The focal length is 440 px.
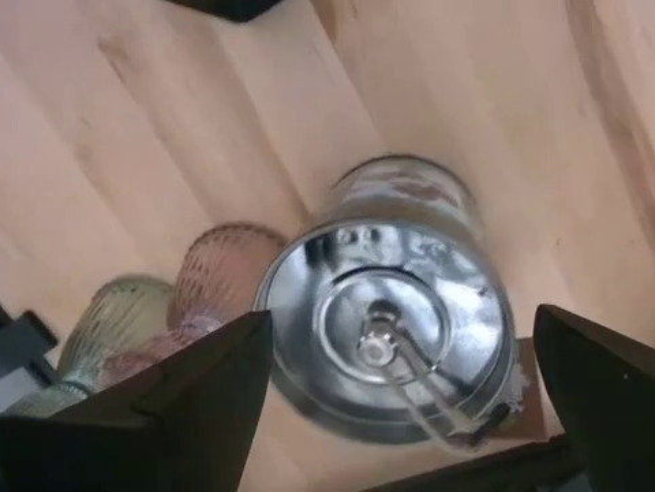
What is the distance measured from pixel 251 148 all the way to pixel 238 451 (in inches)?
5.75

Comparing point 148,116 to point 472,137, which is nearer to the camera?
point 472,137

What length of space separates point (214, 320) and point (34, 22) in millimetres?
153

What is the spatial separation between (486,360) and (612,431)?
0.145ft

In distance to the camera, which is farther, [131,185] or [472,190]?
[131,185]

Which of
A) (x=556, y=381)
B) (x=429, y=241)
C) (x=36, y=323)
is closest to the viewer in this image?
(x=556, y=381)

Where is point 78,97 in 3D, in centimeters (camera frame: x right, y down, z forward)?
(-11.4, -6.8, 21.4)

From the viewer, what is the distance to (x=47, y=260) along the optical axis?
25.2 centimetres

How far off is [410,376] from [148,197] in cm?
16.2

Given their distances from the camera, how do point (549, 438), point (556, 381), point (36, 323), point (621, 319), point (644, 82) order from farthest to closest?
point (36, 323) → point (549, 438) → point (621, 319) → point (644, 82) → point (556, 381)

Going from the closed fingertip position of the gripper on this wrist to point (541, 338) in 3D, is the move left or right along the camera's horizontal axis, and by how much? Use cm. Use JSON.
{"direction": "right", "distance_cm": 3.0}

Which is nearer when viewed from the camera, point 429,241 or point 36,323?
point 429,241

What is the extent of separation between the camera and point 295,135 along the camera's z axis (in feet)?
0.649

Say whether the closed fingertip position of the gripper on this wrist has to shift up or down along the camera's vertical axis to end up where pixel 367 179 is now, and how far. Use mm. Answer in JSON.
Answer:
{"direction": "up", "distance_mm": 43}

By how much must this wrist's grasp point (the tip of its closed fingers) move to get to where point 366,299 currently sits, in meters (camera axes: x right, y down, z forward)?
(-0.010, -0.004, 0.013)

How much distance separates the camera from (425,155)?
0.617ft

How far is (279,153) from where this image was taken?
0.202 metres

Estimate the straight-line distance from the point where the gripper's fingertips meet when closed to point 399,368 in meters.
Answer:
0.022

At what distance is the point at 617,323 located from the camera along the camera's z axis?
7.68 inches

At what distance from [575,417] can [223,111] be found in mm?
178

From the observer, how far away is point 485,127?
17.9 centimetres

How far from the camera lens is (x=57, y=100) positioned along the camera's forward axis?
216mm

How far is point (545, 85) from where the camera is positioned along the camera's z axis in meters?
0.168

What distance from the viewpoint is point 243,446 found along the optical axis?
87 millimetres

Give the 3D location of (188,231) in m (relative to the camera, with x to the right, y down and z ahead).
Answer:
(-0.068, -0.007, 0.227)

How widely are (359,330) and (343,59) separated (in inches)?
4.58

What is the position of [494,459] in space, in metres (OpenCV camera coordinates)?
(0.091, 0.116, 0.230)
